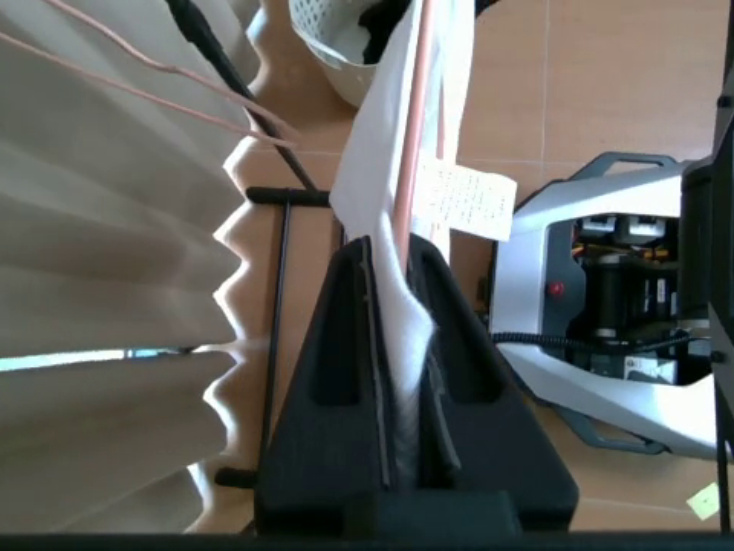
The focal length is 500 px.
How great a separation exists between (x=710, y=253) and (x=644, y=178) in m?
0.612

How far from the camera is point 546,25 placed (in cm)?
135.4

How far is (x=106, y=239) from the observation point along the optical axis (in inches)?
31.24

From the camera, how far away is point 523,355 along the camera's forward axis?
1.149 meters

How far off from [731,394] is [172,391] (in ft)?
3.130

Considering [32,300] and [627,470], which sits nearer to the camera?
[32,300]

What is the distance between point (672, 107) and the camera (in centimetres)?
127.7

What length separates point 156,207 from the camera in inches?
38.89

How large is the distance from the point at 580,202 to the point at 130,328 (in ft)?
2.979

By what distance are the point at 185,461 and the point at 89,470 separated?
298mm

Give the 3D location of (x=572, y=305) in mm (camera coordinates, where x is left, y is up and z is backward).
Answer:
(-448, -65, -1104)

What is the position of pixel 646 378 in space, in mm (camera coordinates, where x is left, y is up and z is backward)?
(-580, -215, -1052)

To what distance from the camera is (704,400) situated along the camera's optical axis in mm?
1010

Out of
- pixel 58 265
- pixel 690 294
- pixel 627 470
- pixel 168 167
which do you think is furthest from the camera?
pixel 627 470

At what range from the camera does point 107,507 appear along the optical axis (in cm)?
79.8

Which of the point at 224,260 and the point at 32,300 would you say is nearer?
the point at 32,300

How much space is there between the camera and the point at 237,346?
131.5cm

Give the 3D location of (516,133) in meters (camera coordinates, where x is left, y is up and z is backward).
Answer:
(-0.391, 0.373, -1.326)

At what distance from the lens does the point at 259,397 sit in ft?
4.237

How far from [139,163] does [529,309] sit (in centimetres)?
83.7

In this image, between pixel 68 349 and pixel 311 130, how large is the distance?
2.913ft

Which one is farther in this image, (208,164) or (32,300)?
(208,164)

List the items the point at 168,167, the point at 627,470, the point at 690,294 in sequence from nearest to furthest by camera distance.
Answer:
the point at 690,294 → the point at 168,167 → the point at 627,470
